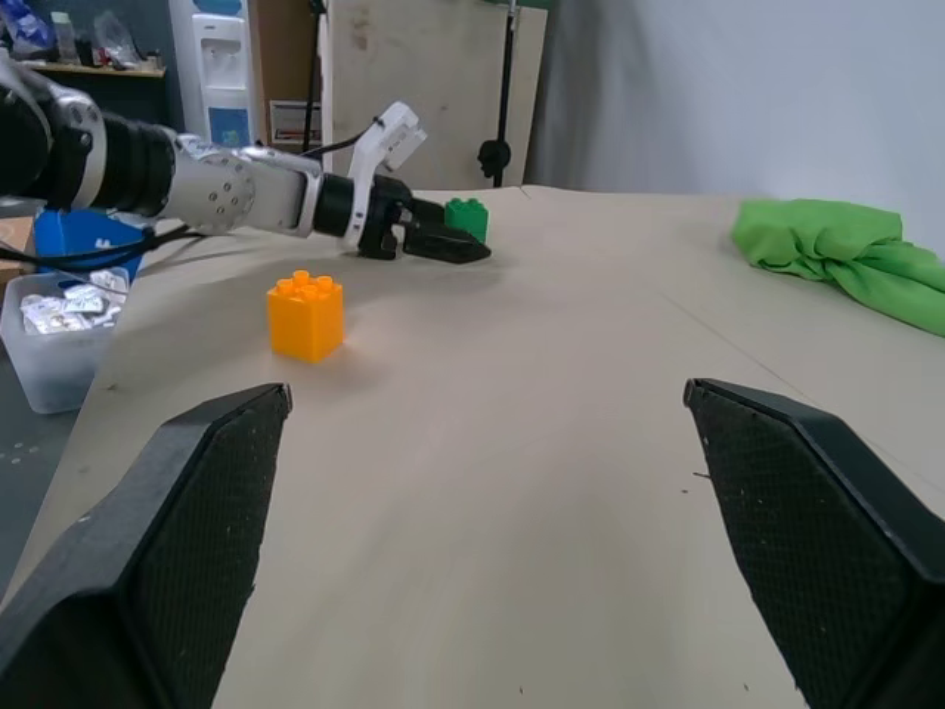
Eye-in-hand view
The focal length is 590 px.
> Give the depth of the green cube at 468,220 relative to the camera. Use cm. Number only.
52
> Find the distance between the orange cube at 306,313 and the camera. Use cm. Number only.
33
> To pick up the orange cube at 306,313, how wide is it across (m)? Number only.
0.04
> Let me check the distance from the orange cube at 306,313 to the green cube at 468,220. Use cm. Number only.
24
